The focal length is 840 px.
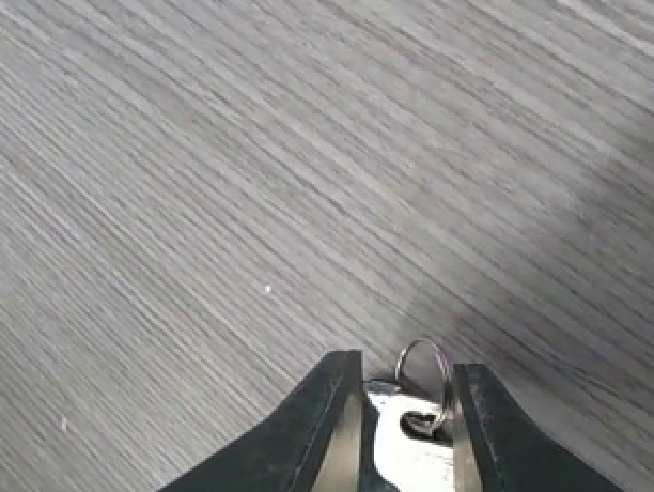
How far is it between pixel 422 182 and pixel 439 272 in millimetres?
17

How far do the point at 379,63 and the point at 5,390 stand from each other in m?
0.152

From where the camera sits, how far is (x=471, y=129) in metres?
0.149

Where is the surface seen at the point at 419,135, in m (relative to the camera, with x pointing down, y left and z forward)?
(-0.020, -0.017, 0.155)

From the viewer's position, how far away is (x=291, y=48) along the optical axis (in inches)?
6.67

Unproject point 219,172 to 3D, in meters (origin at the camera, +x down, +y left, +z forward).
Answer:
(-0.016, 0.023, 0.185)

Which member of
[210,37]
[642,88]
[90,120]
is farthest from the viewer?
[90,120]

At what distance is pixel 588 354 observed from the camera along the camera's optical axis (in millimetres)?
141

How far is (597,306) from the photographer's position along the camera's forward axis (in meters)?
0.139

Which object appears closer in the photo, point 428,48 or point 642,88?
point 642,88

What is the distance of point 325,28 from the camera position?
16.4 cm

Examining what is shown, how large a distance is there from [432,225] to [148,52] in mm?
80

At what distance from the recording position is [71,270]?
0.720 feet

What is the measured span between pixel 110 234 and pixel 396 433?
0.296 feet

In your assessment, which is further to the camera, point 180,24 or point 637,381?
point 180,24

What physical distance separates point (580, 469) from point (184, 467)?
135mm

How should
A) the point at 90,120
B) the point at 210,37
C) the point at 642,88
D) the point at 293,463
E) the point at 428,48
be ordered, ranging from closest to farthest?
the point at 293,463, the point at 642,88, the point at 428,48, the point at 210,37, the point at 90,120

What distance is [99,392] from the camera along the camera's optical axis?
22.0 cm

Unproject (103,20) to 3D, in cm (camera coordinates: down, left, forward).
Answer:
(-5.1, 5.0, 19.9)

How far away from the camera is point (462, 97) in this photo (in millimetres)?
149

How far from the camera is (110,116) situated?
0.665 feet

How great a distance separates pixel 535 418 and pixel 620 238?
0.122 feet

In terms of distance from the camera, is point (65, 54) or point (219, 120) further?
point (65, 54)
